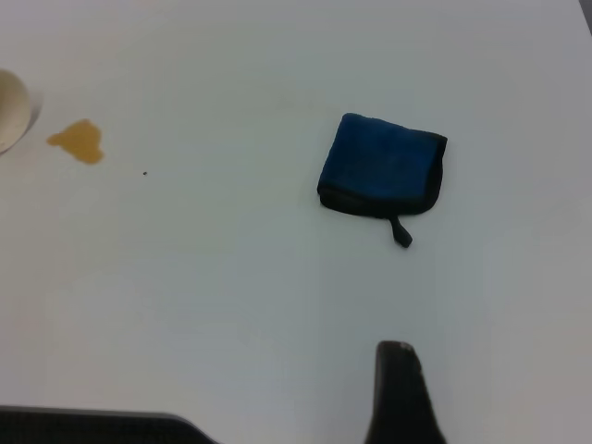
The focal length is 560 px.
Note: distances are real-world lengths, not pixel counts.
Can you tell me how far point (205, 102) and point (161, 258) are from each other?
0.20 meters

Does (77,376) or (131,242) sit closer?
(77,376)

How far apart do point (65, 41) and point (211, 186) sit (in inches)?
11.33

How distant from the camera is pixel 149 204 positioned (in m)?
0.56

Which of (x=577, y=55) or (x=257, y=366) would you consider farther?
(x=577, y=55)

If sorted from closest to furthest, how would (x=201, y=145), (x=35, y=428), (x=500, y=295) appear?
(x=35, y=428) < (x=500, y=295) < (x=201, y=145)

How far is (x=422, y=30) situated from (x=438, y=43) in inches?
1.16

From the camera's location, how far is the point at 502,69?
66.3 cm

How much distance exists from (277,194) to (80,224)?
0.19 metres

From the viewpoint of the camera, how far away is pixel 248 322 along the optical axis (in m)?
0.50

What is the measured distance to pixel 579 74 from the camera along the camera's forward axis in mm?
659

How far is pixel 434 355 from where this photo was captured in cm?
48.5

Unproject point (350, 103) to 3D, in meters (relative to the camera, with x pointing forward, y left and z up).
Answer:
(0.636, -0.067, 0.140)

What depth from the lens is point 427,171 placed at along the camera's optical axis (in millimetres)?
568

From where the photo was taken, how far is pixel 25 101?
63.2 centimetres

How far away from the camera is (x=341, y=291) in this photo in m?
0.52

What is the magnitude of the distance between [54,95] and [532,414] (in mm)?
581

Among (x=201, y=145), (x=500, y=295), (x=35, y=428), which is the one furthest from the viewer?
(x=201, y=145)

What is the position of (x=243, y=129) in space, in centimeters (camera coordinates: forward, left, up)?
(61.6, 5.2, 10.6)

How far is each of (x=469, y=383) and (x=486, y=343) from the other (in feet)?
0.13

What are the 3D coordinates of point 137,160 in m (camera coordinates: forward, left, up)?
(0.594, 0.162, 0.070)

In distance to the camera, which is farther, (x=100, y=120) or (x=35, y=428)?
(x=100, y=120)

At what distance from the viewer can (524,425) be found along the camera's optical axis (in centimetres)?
45.6
